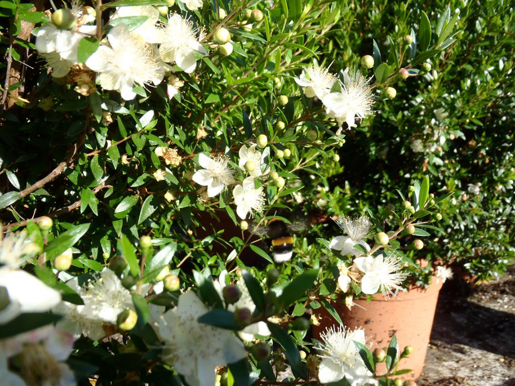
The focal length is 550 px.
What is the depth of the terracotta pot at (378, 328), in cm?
56.0
